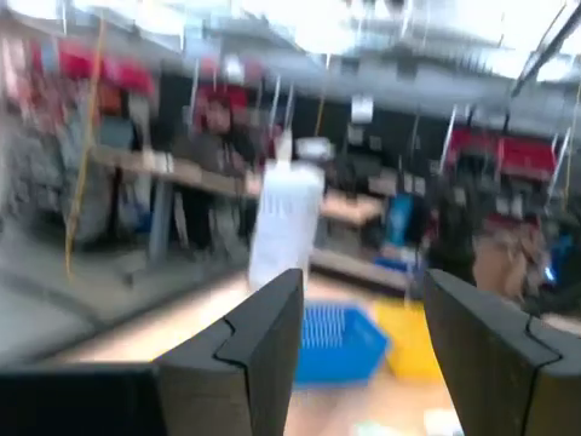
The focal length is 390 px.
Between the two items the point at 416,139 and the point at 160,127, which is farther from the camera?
the point at 416,139

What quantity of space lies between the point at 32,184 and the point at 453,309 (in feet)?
12.577

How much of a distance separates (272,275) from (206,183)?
1.815 m

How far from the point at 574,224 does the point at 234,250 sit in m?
3.010

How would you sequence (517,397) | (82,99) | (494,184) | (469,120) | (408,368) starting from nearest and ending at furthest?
(517,397)
(408,368)
(494,184)
(82,99)
(469,120)

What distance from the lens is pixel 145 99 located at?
3431 millimetres

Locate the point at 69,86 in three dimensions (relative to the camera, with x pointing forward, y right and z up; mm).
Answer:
(3254, -1721, 1031)

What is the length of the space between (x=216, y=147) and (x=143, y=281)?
105.7cm

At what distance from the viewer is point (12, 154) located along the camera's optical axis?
131.26 inches

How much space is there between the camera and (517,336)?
63 mm

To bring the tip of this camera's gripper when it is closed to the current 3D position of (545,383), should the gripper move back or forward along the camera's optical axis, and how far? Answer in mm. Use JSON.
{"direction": "back", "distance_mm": 56}

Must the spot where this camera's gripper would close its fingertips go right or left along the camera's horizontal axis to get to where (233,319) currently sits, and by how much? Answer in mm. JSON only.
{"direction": "left", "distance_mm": 32}

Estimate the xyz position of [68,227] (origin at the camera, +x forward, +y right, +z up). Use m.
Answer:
(3.172, -1.689, -0.071)

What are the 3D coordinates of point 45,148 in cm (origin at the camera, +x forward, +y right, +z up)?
(323.0, -188.8, 53.9)

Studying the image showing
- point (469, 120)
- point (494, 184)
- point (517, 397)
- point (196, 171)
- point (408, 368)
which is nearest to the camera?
point (517, 397)

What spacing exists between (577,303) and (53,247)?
3373 millimetres

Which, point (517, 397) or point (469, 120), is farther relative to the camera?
point (469, 120)

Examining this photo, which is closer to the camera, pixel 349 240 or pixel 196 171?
pixel 196 171

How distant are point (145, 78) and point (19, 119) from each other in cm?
107.8

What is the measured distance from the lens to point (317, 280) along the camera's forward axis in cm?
80.9

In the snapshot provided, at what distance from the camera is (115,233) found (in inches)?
129.98

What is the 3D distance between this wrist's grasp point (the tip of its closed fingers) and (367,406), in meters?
0.377

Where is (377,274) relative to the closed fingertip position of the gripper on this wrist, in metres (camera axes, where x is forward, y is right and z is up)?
(0.752, 0.173, -0.106)

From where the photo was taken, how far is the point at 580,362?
0.174 ft

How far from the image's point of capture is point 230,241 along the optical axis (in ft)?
11.011

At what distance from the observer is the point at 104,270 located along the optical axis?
2.866 meters

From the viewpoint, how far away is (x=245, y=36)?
385.1 centimetres
